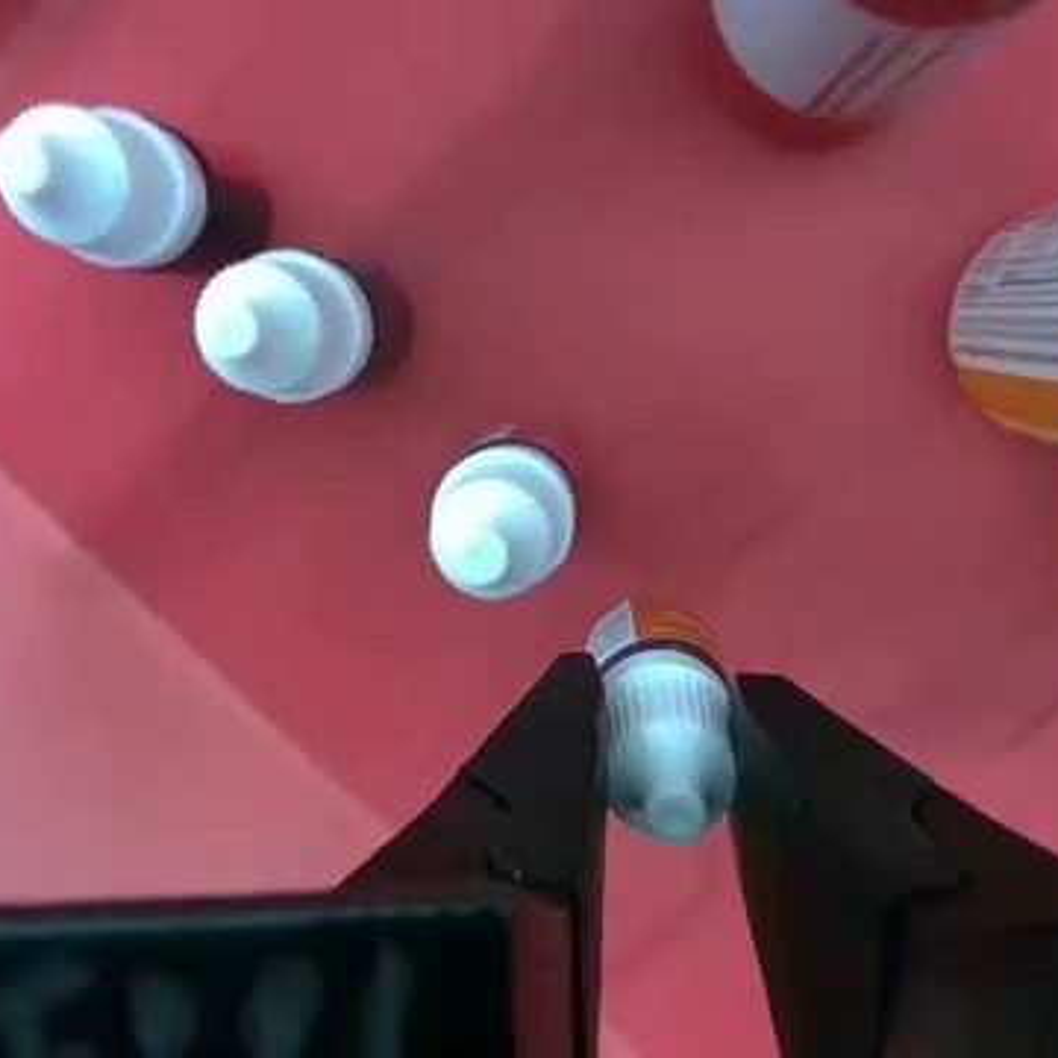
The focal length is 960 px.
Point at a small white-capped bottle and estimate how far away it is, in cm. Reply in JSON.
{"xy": [101, 180], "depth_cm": 9.8}
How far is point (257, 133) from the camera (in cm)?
13.8
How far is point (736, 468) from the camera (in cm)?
14.8
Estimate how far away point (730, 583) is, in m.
0.15
